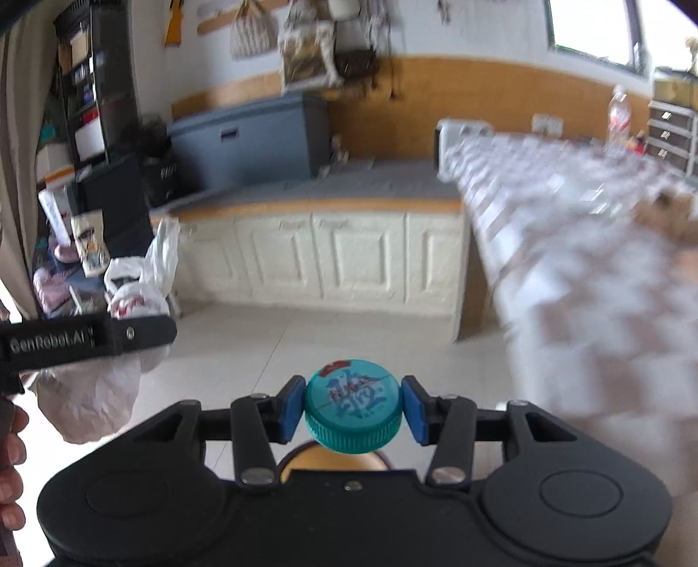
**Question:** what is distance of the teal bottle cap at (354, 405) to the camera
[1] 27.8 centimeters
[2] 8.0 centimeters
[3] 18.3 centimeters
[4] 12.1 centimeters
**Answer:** [4]

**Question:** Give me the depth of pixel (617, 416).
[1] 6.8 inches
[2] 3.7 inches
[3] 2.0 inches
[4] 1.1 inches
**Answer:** [2]

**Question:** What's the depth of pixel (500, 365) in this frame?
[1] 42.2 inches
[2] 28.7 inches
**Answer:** [1]

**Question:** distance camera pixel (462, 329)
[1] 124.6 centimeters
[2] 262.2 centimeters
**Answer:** [1]

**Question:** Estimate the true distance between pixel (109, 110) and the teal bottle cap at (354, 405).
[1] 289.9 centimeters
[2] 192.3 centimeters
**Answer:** [2]

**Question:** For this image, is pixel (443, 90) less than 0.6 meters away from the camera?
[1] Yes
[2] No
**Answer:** [2]

